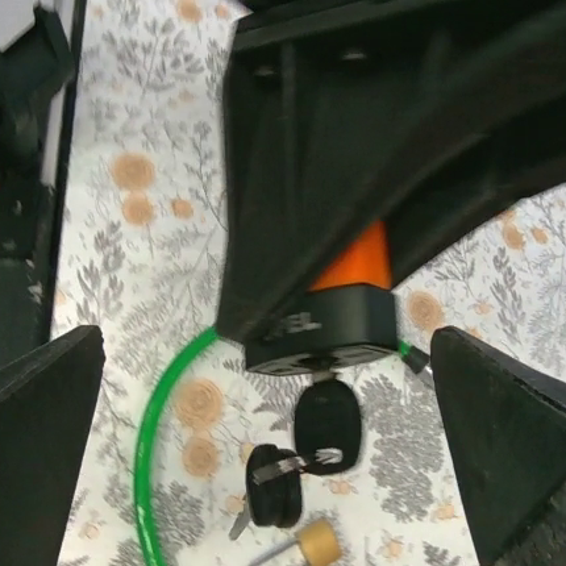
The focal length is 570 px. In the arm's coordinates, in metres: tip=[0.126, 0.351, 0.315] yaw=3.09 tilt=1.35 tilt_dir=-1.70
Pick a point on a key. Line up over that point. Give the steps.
Key: pixel (328, 408)
Spot straight below the gripper: (265, 340)
Offset right in the picture ≈ 0.017 m
Offset up in the picture ≈ -0.017 m
Picture right, in the arm's axes = (cos(yaw), sin(yaw)) = (cos(3.09), sin(3.09)) = (-0.999, 0.052)
Picture up, in the arm's axes = (-sin(yaw), cos(yaw)) = (-0.052, -0.999)
Move = offset right × picture right + offset up × picture up = 0.017 × (-0.999, 0.052) + (-0.017) × (-0.052, -0.999) = (-0.016, 0.018) m
Target = tip + move = (0.126, 0.351) + (-0.016, 0.018) = (0.110, 0.369) m
Length of the move = √((-0.016)² + 0.018²) = 0.024 m
Lined up to begin with (within 0.02 m)? 0.024 ≥ 0.02, so no
